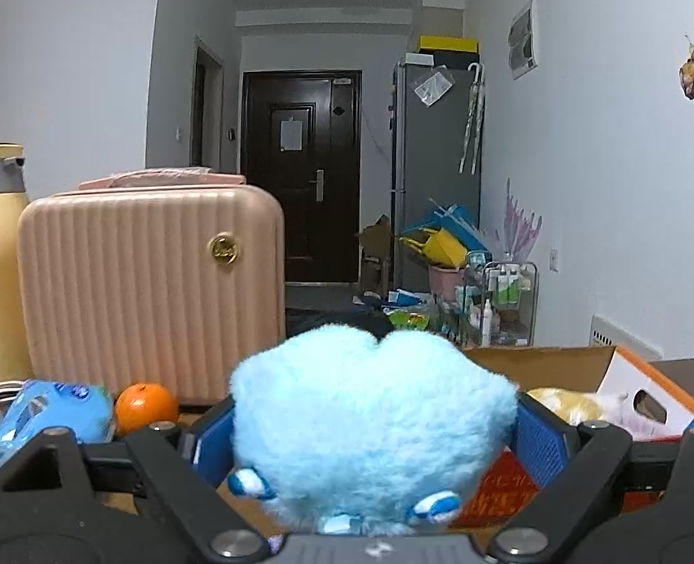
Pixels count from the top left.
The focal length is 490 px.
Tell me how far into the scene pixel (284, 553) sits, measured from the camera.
0.2 feet
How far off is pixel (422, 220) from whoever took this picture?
10.0 feet
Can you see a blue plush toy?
yes
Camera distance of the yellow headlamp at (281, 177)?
I don't see the yellow headlamp anywhere in the frame.
